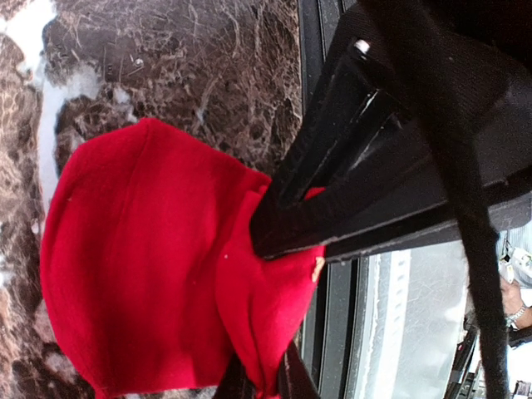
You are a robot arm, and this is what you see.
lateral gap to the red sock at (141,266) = 0.034 m to the left
